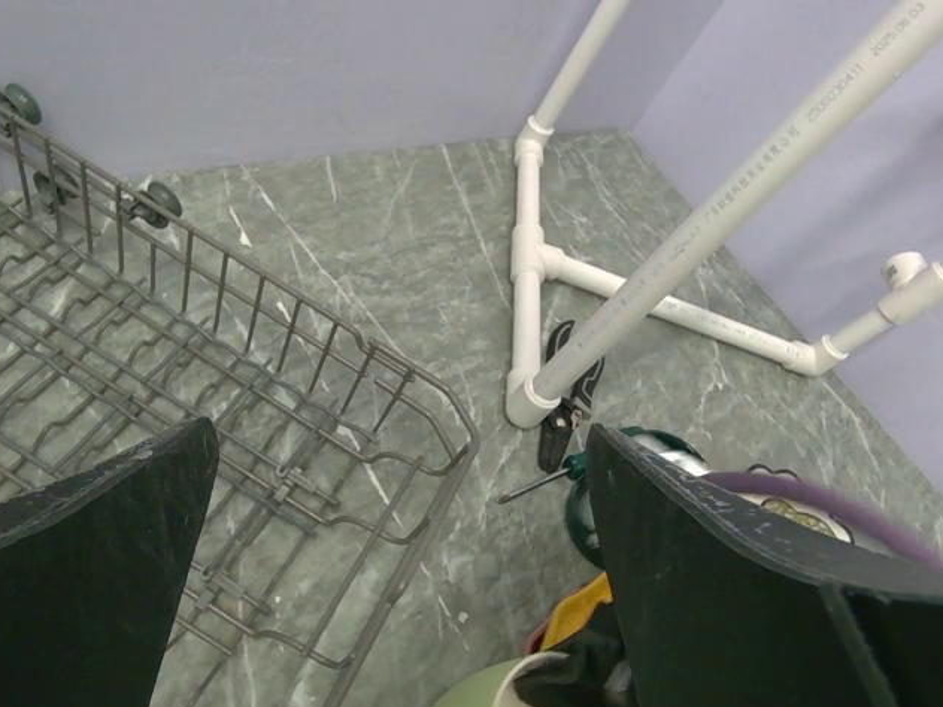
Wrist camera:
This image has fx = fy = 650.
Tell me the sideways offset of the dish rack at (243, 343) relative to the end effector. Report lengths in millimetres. left 138
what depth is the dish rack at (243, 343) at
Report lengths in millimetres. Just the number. 504
